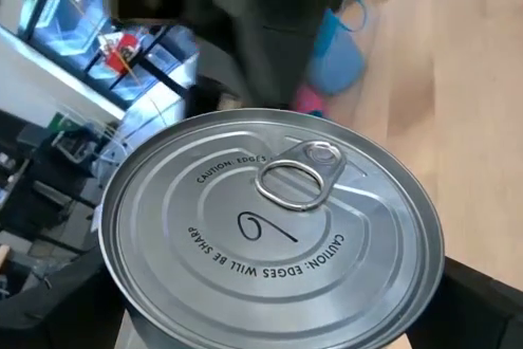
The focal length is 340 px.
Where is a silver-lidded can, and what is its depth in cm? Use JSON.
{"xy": [271, 249], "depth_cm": 8.5}
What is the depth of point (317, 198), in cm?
9.2
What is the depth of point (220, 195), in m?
0.093
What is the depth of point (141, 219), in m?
0.088
